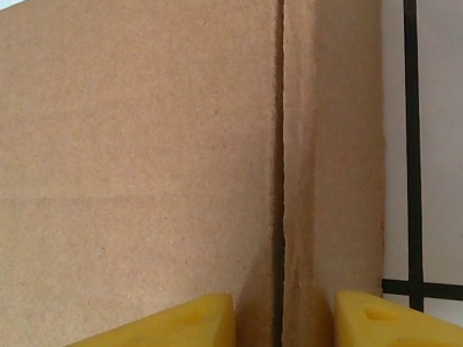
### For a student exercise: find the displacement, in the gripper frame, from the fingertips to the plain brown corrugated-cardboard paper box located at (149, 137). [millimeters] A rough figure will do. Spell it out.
Thirty-five millimetres to the left, twenty-one millimetres up and forty-one millimetres forward.

